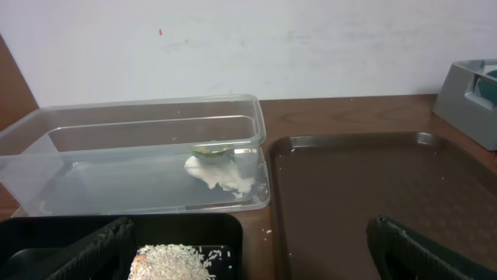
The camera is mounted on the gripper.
Input: How far does the arm still need to advance before the fingertips are even with the black tray located at (35, 236) (centimeters)? Round it. Format: JSON
Output: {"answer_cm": 13}
Input: Looking at the image, how far left or right of the fingertips is the black tray located at (35, 236) (centimeters)? Round it. Format: JSON Positive means right.
Output: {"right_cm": -24}
Input: How far is the black tray located at (35, 236) from the tool's pointing line, up or down, in the wrist camera image (centimeters)? Round it. Format: JSON Use signs: + is down.
Output: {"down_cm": 14}
